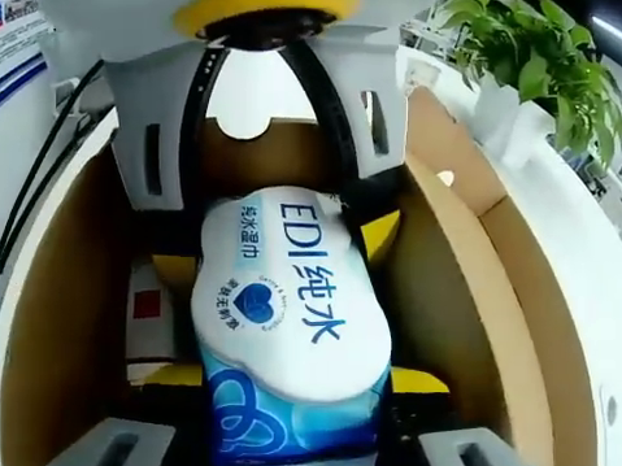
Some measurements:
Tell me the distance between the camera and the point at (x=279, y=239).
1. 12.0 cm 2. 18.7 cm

1

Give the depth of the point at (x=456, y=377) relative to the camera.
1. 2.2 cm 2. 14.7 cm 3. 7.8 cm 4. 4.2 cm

3

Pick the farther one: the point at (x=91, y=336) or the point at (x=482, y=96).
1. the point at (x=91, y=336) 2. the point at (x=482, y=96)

2

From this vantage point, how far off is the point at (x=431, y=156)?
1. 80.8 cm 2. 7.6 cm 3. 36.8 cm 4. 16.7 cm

4

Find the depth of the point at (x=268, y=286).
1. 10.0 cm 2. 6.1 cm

1

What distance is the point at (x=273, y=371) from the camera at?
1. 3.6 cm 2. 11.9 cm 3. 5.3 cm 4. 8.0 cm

4

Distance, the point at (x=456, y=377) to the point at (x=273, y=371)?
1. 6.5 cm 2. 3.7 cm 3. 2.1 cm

1

